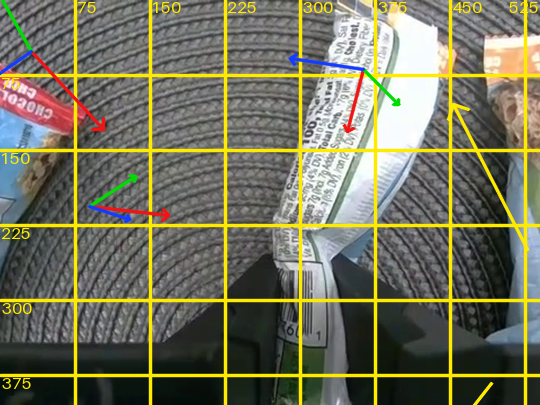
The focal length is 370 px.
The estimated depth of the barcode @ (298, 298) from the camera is 9.2 cm.
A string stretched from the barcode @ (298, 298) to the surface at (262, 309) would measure 2.3 cm.
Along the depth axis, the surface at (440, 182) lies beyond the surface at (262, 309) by 4.4 cm.
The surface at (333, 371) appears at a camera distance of 9.2 cm.
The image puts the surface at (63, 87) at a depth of 11.8 cm.
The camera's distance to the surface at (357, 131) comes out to 9.7 cm.
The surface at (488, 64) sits 10.9 cm from the camera.
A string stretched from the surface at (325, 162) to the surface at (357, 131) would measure 1.2 cm.
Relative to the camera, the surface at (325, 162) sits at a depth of 9.8 cm.
